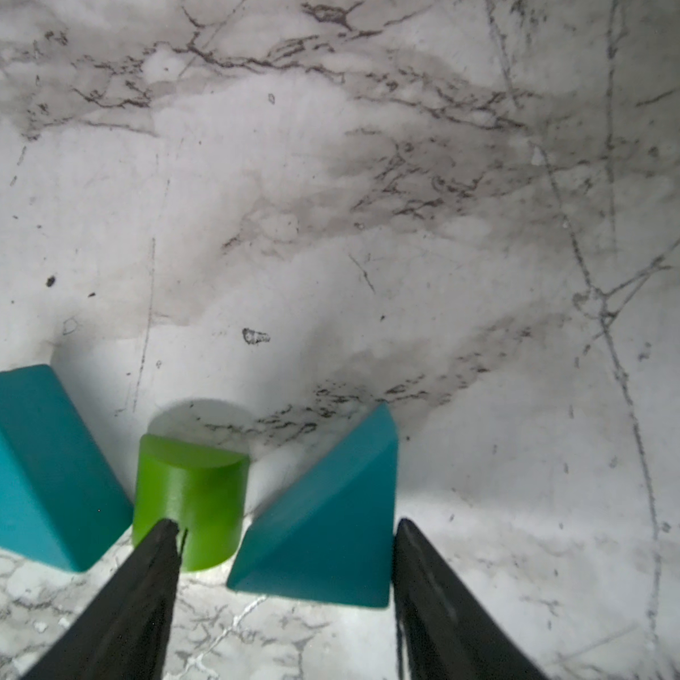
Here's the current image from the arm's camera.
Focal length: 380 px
<question>Would shifting the gripper slightly rightward, as seen by the camera, bring it nearer to the teal triangle at column 41, row 499?</question>
<answer>no</answer>
<question>If the wrist turned the camera toward the teal triangle at column 41, row 499, would it be turning left or right?</question>
<answer>left</answer>
